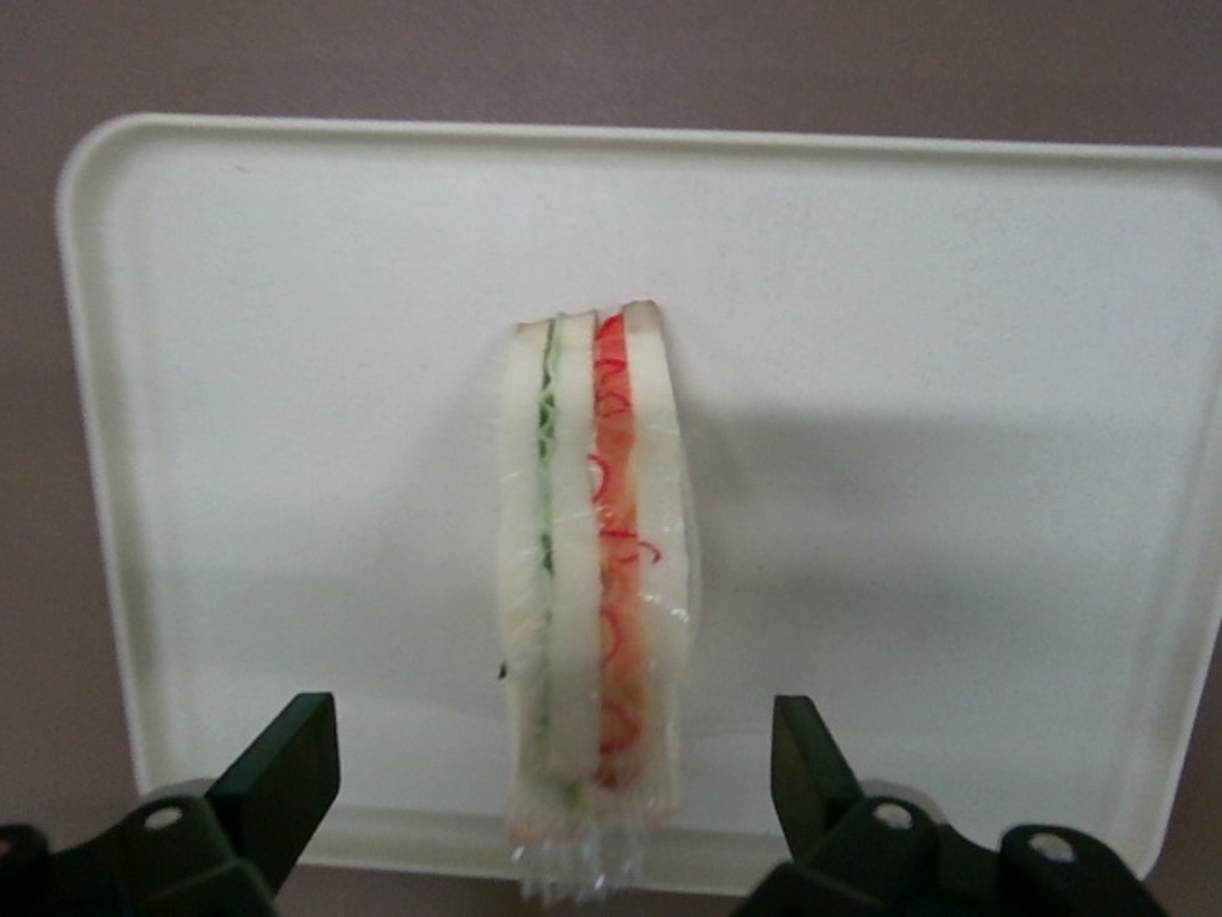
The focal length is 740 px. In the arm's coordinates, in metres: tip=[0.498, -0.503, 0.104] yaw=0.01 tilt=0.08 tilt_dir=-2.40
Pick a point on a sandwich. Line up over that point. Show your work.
Sandwich: pixel (594, 554)
Where the gripper would land: (565, 687)
Gap right in the picture ~ 0.005 m
Gap up in the picture ~ 0.024 m
Picture right, in the arm's axes = (cos(yaw), sin(yaw)) = (cos(0.01), sin(0.01)) = (1.000, 0.010)
Picture up, in the arm's axes = (-sin(yaw), cos(yaw)) = (-0.010, 1.000)
Move = gap right * picture right + gap up * picture up = 0.005 * (1.000, 0.010) + 0.024 * (-0.010, 1.000) = (0.005, 0.024) m
Goal = tip + move = (0.498, -0.503) + (0.005, 0.024) = (0.503, -0.479) m
Distance to move = sqrt(0.005**2 + 0.024**2) = 0.025 m
Lined up before the move (within 0.02 m)? 0.025 >= 0.02, so no
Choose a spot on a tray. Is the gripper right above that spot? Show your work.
Tray: pixel (289, 289)
Where the gripper would land: (565, 687)
Gap right in the picture ~ -0.100 m
Gap up in the picture ~ 0.093 m
Picture right, in the arm's axes = (cos(yaw), sin(yaw)) = (cos(0.01), sin(0.01)) = (1.000, 0.010)
Picture up, in the arm's axes = (-sin(yaw), cos(yaw)) = (-0.010, 1.000)
Move = gap right * picture right + gap up * picture up = -0.100 * (1.000, 0.010) + 0.093 * (-0.010, 1.000) = (-0.101, 0.092) m
Goal = tip + move = (0.498, -0.503) + (-0.101, 0.092) = (0.397, -0.411) m
Distance to move = sqrt((-0.101)**2 + 0.092**2) = 0.137 m
Lined up (within 0.02 m)? 0.137 >= 0.02, so no
